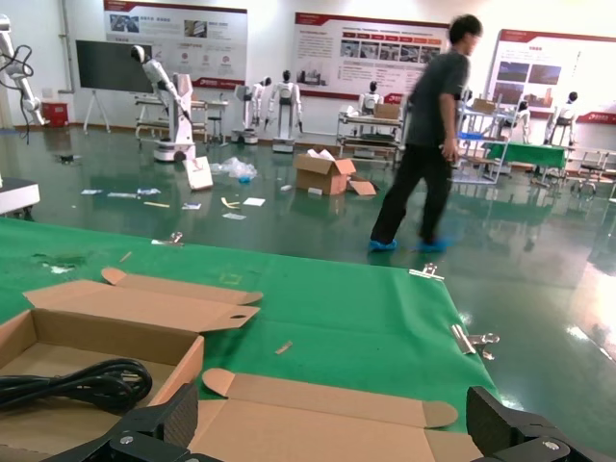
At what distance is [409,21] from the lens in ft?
18.74

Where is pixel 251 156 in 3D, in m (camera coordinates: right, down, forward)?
(-0.934, -1.235, 6.046)

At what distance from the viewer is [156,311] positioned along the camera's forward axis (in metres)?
0.56

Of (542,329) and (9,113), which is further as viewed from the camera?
(9,113)

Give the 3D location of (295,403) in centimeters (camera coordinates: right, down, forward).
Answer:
(-1.7, 20.5, 45.2)

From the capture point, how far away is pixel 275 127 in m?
6.46

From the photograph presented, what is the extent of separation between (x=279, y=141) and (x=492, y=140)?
3.28 m

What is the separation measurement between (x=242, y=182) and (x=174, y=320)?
444.8 centimetres

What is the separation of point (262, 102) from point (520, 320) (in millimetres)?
5365

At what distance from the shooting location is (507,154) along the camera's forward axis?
5.13 m

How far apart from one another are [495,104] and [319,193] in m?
2.89

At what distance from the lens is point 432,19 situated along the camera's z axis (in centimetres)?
566.3

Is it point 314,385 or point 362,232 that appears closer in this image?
point 314,385

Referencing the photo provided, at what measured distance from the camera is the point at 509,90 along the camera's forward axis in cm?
563.3

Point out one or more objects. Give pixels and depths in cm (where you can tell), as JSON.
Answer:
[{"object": "raised lid", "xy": [318, 423], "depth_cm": 42.6}, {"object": "person", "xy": [428, 136]}]

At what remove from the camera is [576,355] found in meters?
1.91

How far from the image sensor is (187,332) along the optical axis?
488 millimetres

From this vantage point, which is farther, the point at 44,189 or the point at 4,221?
the point at 44,189
